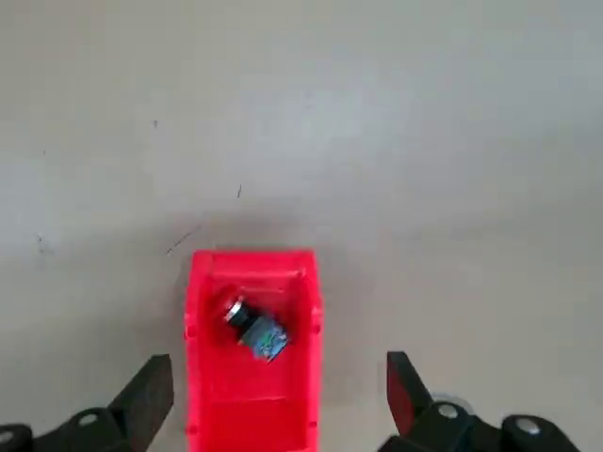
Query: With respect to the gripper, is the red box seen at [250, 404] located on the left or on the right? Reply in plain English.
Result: Horizontally, the red box seen at [250, 404] is offset from the gripper to the left.
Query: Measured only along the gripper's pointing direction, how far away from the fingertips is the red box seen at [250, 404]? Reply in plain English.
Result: In the gripper's forward direction, the gap from the tips to the red box seen at [250, 404] measures 19.8 centimeters.
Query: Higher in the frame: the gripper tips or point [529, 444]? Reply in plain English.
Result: In the frame, the gripper tips appear higher than point [529, 444].
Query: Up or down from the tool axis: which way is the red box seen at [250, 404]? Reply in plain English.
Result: In the gripper's own frame, the vertical direction toward the red box seen at [250, 404] is down.
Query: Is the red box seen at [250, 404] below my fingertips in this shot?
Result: Yes.
